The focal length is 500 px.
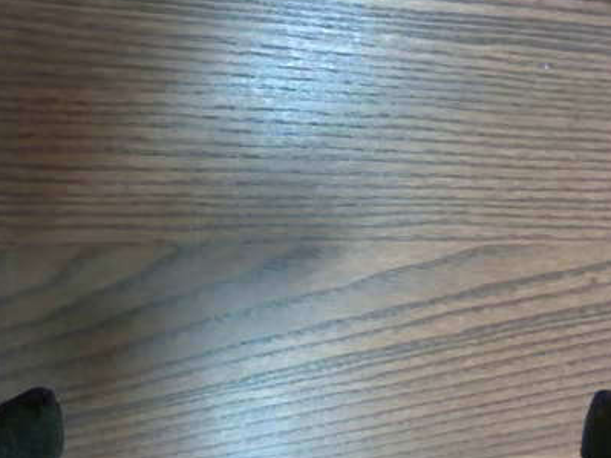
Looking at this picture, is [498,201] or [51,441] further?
[498,201]

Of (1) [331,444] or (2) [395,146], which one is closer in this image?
(2) [395,146]

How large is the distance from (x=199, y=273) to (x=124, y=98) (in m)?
0.07

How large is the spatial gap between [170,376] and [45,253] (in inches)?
2.74

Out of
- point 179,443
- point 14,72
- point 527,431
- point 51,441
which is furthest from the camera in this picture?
point 527,431

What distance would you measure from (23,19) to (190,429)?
16.9 cm

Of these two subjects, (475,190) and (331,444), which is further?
(331,444)

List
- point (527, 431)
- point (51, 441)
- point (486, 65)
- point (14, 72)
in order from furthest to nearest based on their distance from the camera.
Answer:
point (527, 431) > point (486, 65) > point (14, 72) > point (51, 441)

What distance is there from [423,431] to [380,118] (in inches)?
6.05

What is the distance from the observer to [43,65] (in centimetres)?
16.5

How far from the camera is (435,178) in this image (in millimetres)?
204

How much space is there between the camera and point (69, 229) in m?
0.18

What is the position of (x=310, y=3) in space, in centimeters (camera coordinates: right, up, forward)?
(0.2, 7.9, 17.6)

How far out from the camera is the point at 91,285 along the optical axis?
0.621 ft

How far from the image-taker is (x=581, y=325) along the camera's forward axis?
0.24m

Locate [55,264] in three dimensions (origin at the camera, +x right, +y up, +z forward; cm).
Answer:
(-9.2, -1.3, 18.5)

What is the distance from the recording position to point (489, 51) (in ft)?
0.63

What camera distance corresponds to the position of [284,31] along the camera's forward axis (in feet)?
0.58

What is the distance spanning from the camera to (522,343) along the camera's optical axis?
0.24 metres

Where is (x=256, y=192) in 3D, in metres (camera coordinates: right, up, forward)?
(-0.019, 0.014, 0.191)

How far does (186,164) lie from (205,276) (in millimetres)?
45

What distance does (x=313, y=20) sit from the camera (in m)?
0.18

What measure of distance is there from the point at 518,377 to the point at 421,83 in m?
0.15
